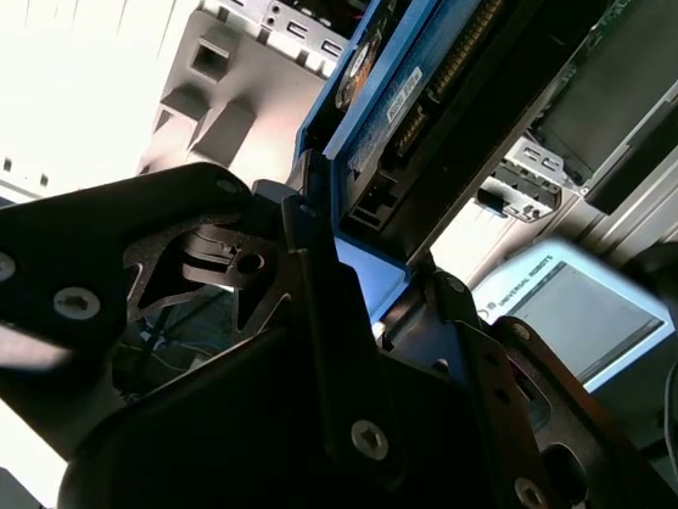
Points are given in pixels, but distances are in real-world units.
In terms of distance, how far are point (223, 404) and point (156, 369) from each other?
1939 mm

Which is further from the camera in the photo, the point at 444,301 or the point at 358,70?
the point at 358,70

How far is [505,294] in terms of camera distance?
546mm

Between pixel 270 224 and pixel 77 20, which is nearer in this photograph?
pixel 270 224

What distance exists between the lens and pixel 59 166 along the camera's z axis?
507 millimetres

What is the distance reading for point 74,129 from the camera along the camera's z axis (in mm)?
483

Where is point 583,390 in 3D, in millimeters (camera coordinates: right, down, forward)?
(57, 32, 114)

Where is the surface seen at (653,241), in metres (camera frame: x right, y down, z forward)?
(0.350, -0.014, 0.542)

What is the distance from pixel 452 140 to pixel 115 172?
47.4 centimetres

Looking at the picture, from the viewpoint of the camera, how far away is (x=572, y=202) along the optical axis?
0.520 meters

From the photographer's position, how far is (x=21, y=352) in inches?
2.43

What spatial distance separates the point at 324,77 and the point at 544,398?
39.4 centimetres

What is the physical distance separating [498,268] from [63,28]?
496 millimetres

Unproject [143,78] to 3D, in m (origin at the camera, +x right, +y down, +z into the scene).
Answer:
(-0.189, -0.170, 0.453)

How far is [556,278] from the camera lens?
0.535 metres

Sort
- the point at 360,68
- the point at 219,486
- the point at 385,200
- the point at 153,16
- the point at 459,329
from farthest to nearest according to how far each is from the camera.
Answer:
the point at 153,16, the point at 360,68, the point at 385,200, the point at 459,329, the point at 219,486

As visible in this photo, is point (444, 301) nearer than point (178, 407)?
No

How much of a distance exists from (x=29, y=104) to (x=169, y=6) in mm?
183

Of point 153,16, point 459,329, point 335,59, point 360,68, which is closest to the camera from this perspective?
point 459,329

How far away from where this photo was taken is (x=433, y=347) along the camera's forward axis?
0.112 meters

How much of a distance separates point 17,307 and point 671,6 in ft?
1.410

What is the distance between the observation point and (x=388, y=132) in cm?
13.4

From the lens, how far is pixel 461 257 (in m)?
0.563
